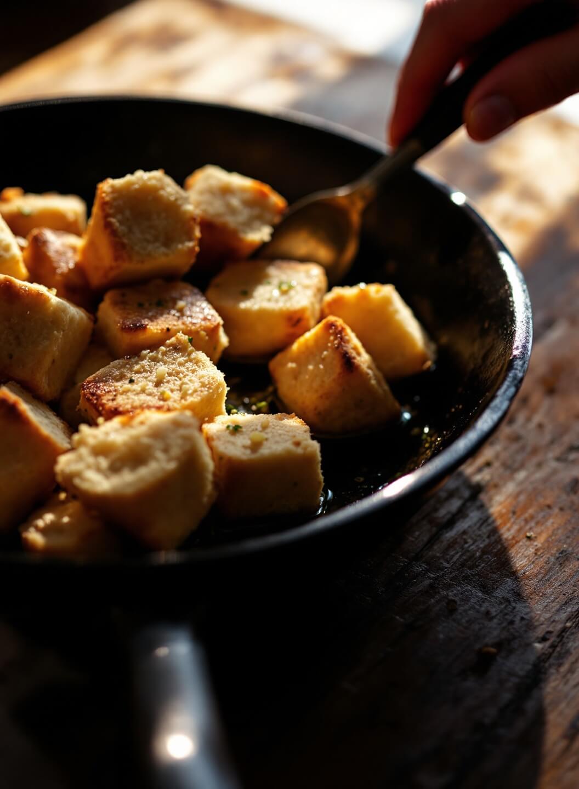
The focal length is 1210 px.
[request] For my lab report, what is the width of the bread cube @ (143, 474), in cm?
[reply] 3.6 centimeters
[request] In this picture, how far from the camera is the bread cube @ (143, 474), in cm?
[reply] 28.2 centimeters
